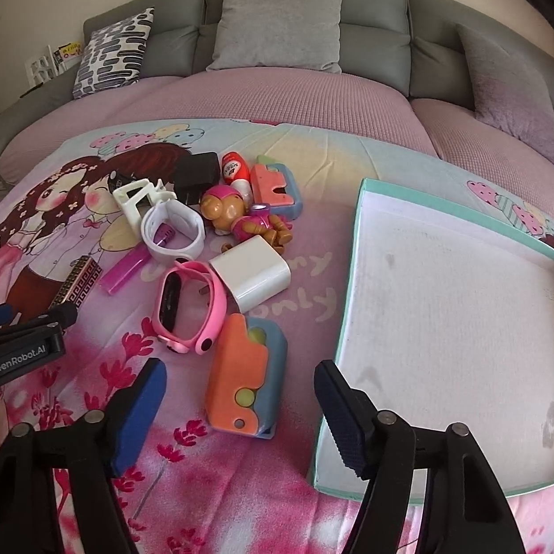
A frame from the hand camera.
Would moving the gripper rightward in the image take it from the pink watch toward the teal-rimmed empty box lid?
yes

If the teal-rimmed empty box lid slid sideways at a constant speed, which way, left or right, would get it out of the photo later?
left

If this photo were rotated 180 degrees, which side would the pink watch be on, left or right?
right

